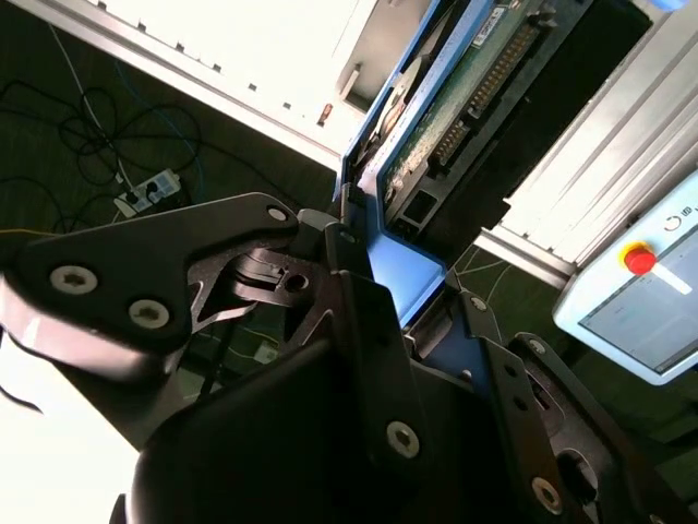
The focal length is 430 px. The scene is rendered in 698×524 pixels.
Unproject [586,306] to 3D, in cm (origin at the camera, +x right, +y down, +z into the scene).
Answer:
(29.6, 5.7, 53.1)

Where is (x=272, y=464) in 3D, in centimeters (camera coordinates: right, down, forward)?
(-1.1, 2.9, 6.1)

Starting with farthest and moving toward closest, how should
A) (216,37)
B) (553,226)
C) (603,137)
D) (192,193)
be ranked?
(192,193) > (553,226) > (603,137) > (216,37)

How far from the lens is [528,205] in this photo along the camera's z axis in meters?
0.505

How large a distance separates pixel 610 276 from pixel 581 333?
3.50 inches

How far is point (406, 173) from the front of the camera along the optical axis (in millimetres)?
136

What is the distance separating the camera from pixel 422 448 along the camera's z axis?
67 mm

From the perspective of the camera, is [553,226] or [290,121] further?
[553,226]

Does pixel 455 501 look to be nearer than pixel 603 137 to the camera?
Yes

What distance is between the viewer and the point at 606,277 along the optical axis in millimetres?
510

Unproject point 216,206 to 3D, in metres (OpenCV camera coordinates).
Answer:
(-0.031, -0.013, 0.102)

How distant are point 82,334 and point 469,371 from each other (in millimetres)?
80

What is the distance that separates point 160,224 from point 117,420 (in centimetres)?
4.0

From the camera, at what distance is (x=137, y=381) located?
6.7 centimetres

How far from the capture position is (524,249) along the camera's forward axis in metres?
0.535

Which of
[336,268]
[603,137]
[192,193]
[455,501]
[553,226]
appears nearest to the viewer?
[455,501]

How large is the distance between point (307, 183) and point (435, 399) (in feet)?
4.364

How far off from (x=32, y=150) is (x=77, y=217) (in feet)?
0.800

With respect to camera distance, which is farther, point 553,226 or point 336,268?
point 553,226

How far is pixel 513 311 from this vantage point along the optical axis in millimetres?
1634

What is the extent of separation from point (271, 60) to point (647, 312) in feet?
1.757

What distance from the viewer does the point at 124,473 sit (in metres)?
0.062

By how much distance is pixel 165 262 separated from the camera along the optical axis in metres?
0.079
